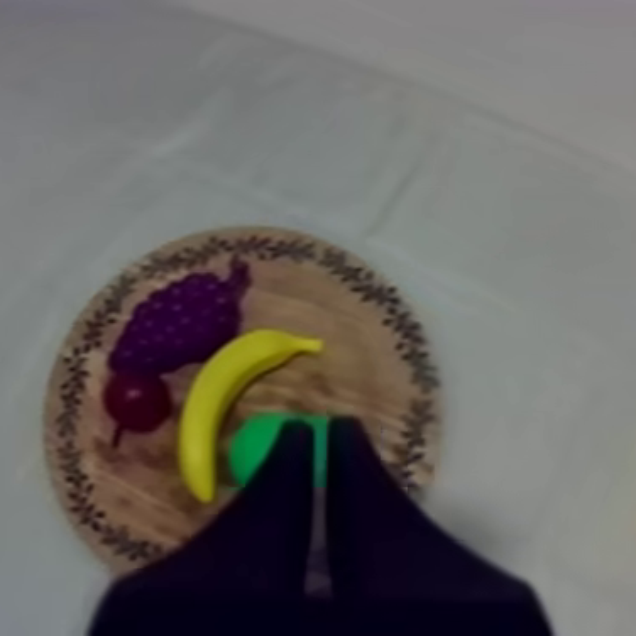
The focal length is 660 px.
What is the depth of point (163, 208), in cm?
57.2
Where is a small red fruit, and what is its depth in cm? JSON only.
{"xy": [134, 396], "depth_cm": 45.4}
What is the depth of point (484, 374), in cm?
49.5
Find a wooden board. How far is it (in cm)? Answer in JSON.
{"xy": [320, 296], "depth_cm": 51.9}
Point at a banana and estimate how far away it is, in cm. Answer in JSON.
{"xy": [264, 347], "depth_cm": 47.5}
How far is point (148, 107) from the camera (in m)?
0.634
